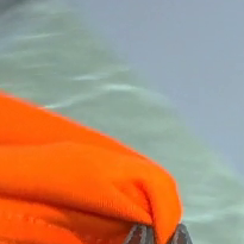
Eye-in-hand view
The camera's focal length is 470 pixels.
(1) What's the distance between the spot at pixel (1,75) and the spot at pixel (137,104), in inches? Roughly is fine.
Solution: 8 in
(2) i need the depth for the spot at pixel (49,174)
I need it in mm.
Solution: 159 mm
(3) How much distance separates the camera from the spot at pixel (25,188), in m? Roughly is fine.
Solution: 0.16 m
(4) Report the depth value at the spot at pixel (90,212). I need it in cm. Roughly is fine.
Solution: 16 cm
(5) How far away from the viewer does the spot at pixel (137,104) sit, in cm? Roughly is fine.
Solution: 69 cm
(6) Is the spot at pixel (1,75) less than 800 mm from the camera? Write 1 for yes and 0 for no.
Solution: 1
